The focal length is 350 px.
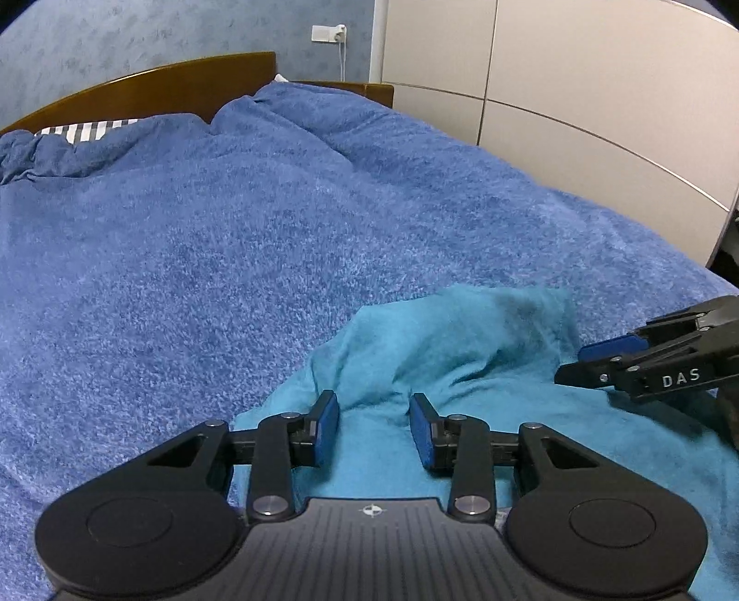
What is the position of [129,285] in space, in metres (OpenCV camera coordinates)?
(-0.239, -0.022, 0.262)

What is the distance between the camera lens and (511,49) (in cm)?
93.1

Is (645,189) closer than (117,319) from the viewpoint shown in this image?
No

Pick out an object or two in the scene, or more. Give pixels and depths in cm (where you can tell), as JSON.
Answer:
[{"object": "blue bedspread", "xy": [231, 241], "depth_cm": 31.8}, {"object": "teal garment", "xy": [444, 352]}]

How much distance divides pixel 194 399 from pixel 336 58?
1.932 metres

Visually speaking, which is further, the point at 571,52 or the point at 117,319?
the point at 571,52

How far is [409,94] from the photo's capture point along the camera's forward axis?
1.429 m

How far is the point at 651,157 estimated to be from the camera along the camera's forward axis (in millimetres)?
711

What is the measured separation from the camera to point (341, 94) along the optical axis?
863mm

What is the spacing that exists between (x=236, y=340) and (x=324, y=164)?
1.615 feet

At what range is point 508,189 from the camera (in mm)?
471

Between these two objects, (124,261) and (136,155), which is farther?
(136,155)

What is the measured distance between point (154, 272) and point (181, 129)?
1058 millimetres

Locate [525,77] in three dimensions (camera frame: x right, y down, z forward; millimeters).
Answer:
(533, -844, 951)

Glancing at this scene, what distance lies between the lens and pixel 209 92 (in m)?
1.193

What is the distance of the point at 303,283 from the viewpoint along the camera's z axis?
278 millimetres

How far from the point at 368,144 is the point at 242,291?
544 millimetres

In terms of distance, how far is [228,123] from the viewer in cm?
89.9
